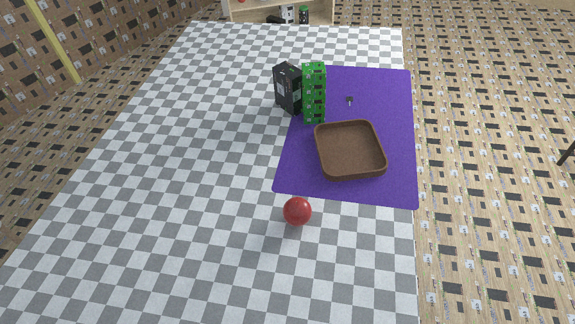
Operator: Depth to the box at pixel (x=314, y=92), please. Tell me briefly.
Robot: The camera sees the box at pixel (x=314, y=92) at a depth of 1.070 m.
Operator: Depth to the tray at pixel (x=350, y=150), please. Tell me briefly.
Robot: The camera sees the tray at pixel (x=350, y=150) at a depth of 1.072 m.
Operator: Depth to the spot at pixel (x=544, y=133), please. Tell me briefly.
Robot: The camera sees the spot at pixel (x=544, y=133) at a depth of 2.239 m.
